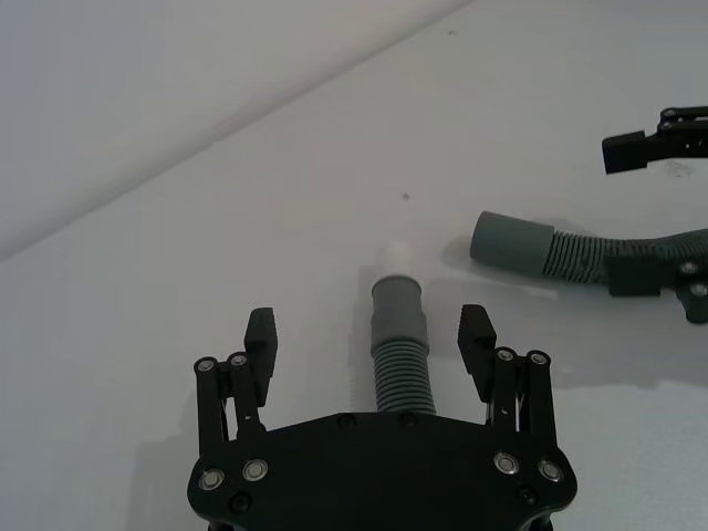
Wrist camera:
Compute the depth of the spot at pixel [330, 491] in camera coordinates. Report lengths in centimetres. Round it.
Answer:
approx. 8 cm
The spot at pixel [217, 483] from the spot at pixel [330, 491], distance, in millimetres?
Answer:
approx. 23 mm
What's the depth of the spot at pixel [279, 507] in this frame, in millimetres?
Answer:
approx. 80 mm
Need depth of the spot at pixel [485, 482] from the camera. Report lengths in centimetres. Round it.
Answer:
approx. 9 cm
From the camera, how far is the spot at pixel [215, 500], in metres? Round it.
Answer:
approx. 0.08 m
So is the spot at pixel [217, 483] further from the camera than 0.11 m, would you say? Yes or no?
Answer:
no
